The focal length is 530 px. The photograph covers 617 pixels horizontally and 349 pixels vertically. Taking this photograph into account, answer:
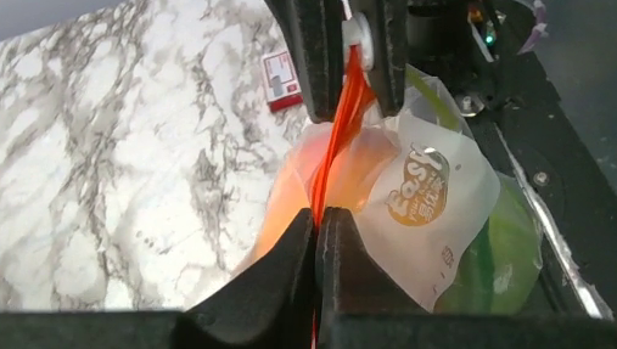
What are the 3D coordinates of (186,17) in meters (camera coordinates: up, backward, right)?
(0.196, -0.662, -0.150)

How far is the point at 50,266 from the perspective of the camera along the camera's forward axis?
0.50 metres

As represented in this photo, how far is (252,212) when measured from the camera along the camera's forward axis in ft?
1.57

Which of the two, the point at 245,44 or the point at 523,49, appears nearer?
the point at 523,49

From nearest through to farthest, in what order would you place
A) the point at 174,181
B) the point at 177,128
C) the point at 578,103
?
the point at 578,103 < the point at 174,181 < the point at 177,128

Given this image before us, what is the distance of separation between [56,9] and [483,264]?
0.75m

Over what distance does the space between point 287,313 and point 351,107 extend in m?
0.07

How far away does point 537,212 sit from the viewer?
0.40 meters

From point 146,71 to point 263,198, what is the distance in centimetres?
24.9

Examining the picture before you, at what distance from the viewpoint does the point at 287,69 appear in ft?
1.78

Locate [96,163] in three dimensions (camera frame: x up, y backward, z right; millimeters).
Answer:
(12, -563, -218)

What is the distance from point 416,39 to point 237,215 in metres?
0.23

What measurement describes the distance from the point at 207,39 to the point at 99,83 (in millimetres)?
137

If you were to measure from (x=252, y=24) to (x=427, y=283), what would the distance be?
1.685 feet

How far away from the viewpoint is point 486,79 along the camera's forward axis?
0.48 meters

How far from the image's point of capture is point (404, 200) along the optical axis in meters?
0.16

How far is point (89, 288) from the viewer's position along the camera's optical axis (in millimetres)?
480

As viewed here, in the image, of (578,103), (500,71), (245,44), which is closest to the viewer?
(578,103)

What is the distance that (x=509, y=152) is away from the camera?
17.17 inches

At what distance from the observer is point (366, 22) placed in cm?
12.4

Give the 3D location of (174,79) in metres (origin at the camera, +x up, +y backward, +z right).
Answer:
(0.107, -0.603, -0.150)

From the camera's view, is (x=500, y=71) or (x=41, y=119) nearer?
(x=500, y=71)
